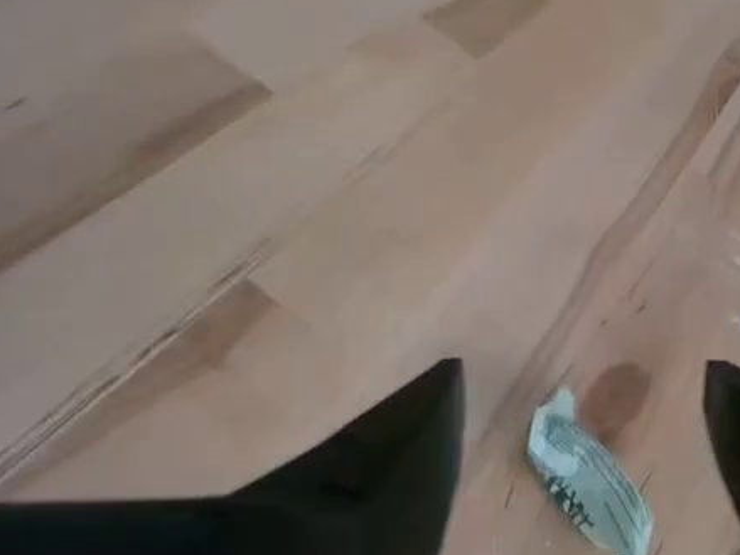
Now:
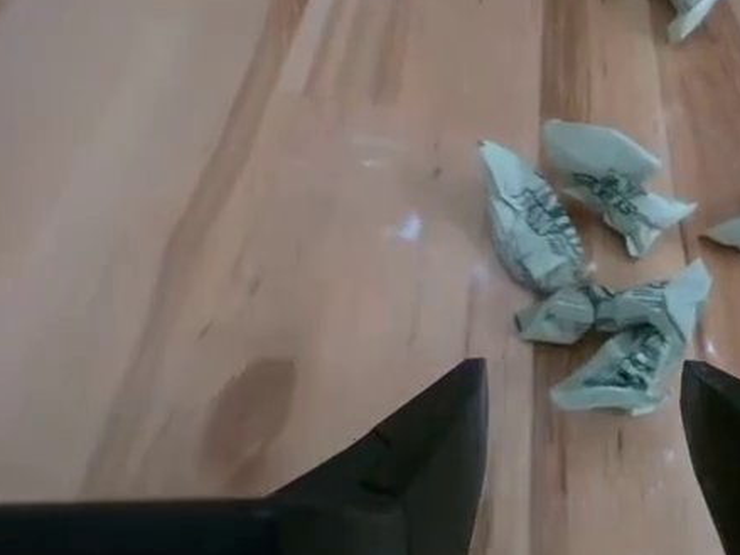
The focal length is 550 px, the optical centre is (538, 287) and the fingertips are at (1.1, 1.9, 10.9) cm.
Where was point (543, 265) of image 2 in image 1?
out of view
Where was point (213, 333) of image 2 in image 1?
[608, 326]
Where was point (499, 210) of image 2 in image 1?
out of view
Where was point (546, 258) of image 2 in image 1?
out of view
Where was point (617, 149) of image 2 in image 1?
out of view
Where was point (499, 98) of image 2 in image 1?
out of view
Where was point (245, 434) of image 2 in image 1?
[610, 410]
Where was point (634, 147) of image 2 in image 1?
out of view
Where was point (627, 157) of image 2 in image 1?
out of view
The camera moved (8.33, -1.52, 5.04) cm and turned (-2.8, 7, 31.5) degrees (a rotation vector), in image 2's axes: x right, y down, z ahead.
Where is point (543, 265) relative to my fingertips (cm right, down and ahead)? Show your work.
Match in image 1: out of view, so can't triangulate
Depth by eye ≈ 14.8 cm
Right of the camera = (x - centre x) · depth / focal length = (543 - 538) · 14.8 / 550 = 0.1 cm
Down from the camera = (y - centre y) · depth / focal length = (265 - 287) · 14.8 / 550 = -0.6 cm
Offset = (right, down, depth) - fingertips = (0.1, -0.6, 14.8) - (1.1, 1.9, 10.9) = (-1.0, -2.5, 3.9) cm
Between the fingers? no
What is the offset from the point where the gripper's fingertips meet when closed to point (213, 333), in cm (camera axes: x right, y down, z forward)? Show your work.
Match in image 1: (608, 326)
Lens distortion: small
Corrected for the turn = (608, 326) rotated by (2.8, -7, -31.5) degrees = (546, 276)
Shift in x = 546 - 213 = 333 px
Pixels from centre = 546 - 538 = 8 px
Depth = (focal length · move right - pixels from centre · move ahead) / shift = (550 · 8.33 - 8 · 5.04) / 333 = (4581.5 - 40.32) / 333 = 4541.18 / 333 = 13.6 cm
Right of the camera = (x - centre x) · depth / focal length = (213 - 538) · 13.6 / 550 = -8.0 cm
Down from the camera = (y - centre y) · depth / focal length = (333 - 287) · 13.6 / 550 = 1.1 cm
Offset = (right, down, depth) - fingertips = (-8.0, 1.1, 13.6) - (1.1, 1.9, 10.9) = (-9.1, -0.8, 2.7) cm
Between the fingers? no
